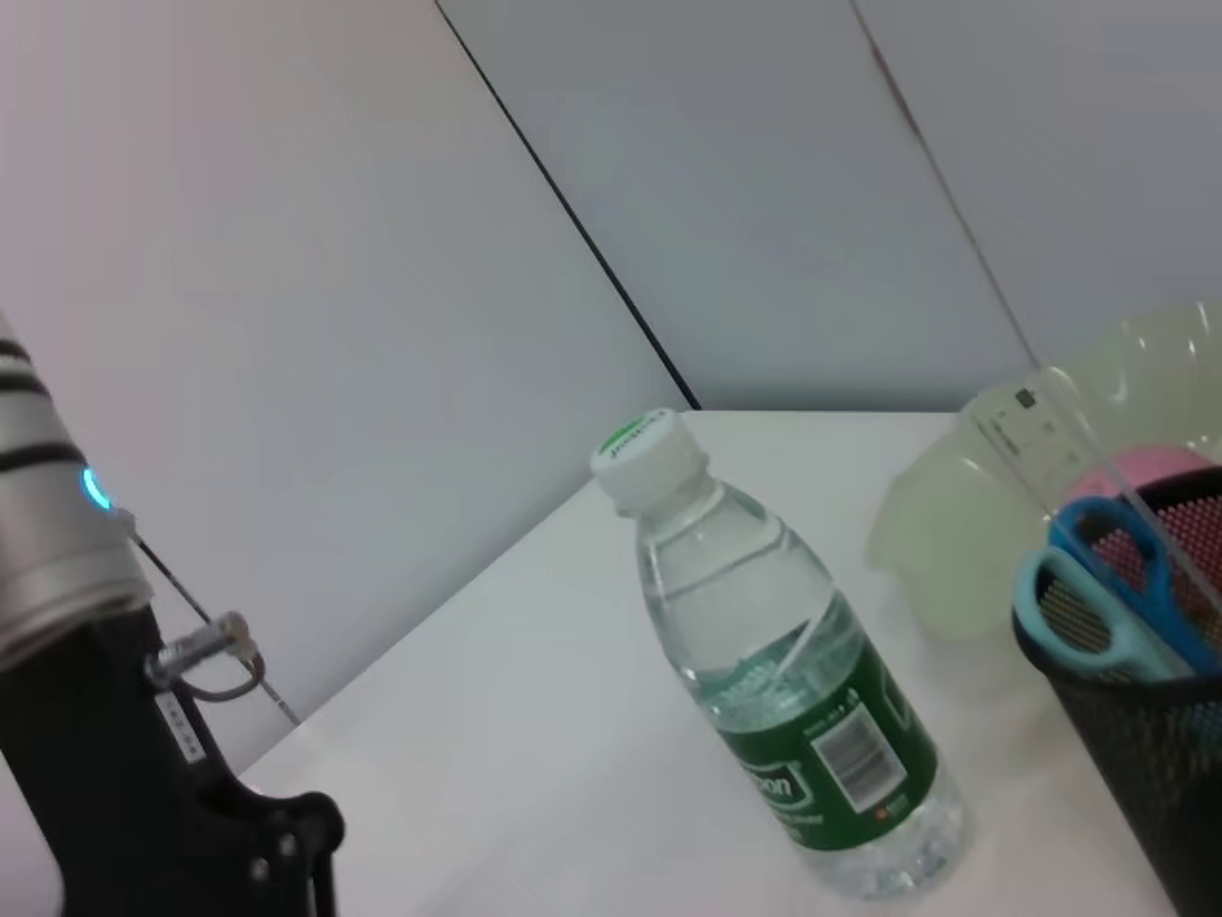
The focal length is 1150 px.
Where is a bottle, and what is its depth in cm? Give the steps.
Location: (783, 703)
Edge pixels: (698, 708), (850, 606)
Apparent size = √((850 − 698)² + (708 − 606)²) = 183 px
Real size ≈ 5.8 cm
Distance from the camera = focal length × real size / apparent size = 1150 × 5.8 / 183 = 36.4 cm
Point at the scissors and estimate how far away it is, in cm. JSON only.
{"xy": [1108, 583], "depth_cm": 30.0}
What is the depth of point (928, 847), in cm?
37.9
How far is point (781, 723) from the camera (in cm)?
35.8
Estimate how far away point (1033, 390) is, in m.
0.526
